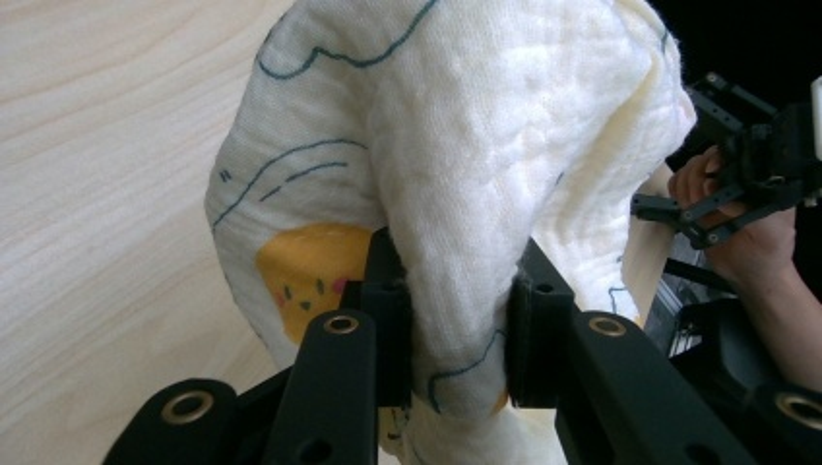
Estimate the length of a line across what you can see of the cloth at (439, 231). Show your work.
Actual size ~ 10.5 cm
Endpoints: (214, 231), (627, 231)
Apparent size = 627 - 214 = 413 px
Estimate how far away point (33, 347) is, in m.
0.164
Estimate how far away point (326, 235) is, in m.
0.096
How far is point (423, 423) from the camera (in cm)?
8.7
